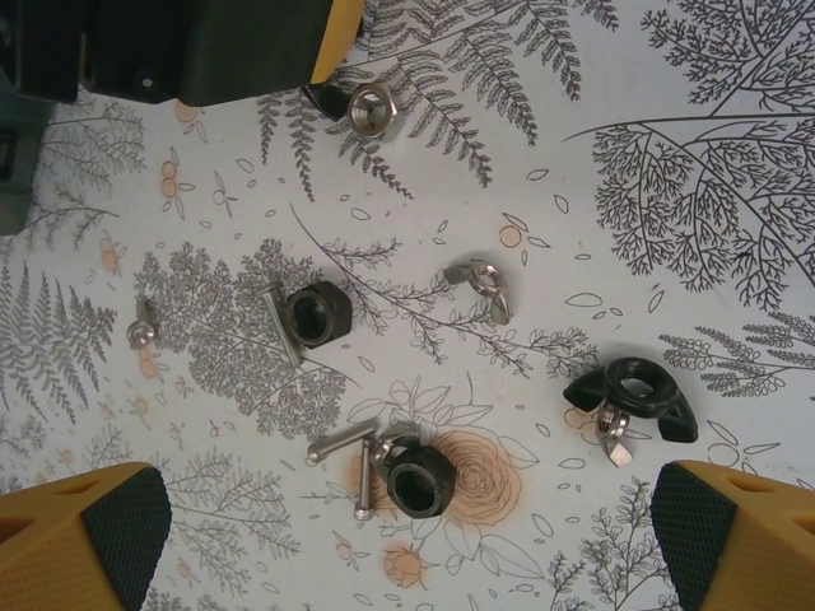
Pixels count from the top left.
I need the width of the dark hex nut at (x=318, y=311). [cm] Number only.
2.7
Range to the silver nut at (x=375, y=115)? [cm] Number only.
18.2
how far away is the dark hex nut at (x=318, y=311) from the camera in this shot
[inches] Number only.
8.2
